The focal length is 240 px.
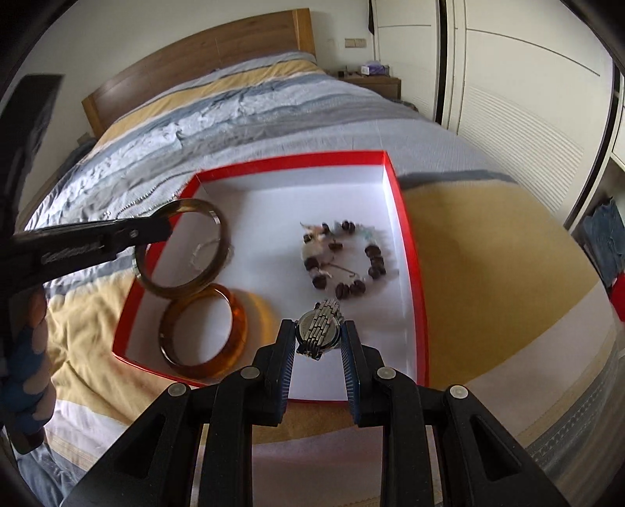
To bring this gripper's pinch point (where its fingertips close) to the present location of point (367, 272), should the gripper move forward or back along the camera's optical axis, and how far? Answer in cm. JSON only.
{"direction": "forward", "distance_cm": 4.4}

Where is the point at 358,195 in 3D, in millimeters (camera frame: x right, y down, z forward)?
(39, -68, 223)

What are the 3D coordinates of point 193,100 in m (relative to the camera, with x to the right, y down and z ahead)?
(-0.669, -0.892, 0.938)

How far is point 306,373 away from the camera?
0.451 ft

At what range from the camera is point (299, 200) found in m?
0.230

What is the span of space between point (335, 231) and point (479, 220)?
13.9 cm

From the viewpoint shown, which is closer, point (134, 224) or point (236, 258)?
point (134, 224)

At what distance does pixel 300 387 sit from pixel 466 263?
0.497 feet

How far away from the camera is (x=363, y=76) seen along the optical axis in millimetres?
1230

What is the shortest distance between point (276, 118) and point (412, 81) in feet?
4.231

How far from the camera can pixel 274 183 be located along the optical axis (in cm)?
24.1

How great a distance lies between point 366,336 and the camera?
147 mm

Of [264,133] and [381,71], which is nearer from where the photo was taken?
[264,133]

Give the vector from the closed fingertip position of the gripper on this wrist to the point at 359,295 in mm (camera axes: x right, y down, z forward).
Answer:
(28, -16, 35)

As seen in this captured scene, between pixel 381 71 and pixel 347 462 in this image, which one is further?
pixel 381 71

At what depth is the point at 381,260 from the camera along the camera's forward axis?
17.3 centimetres

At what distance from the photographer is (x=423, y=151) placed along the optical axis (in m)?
0.273

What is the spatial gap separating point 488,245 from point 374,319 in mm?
124

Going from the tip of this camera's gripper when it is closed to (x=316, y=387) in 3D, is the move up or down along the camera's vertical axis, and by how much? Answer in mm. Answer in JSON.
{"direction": "down", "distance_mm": 37}

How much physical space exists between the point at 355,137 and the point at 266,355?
0.319 meters

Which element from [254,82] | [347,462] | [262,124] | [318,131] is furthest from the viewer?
[254,82]

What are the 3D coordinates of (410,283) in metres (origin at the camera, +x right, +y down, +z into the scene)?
(0.056, 0.011, 0.137)

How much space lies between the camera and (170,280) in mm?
191

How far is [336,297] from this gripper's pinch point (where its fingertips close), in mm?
41

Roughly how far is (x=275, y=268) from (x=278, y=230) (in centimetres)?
4.0

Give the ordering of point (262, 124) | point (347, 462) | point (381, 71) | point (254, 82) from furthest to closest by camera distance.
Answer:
1. point (381, 71)
2. point (254, 82)
3. point (262, 124)
4. point (347, 462)

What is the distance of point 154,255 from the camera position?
17.5cm
